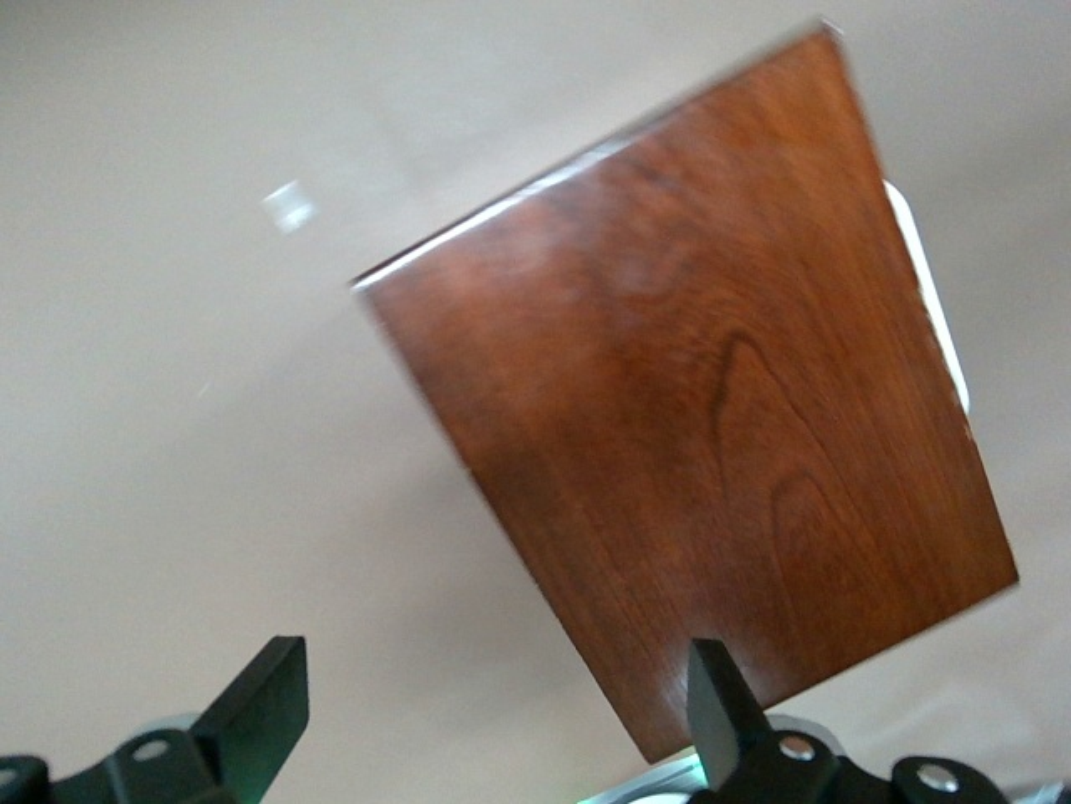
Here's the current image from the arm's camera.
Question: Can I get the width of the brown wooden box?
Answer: Just about 251 mm.

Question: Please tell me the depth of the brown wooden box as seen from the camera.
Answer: I'd say 337 mm.

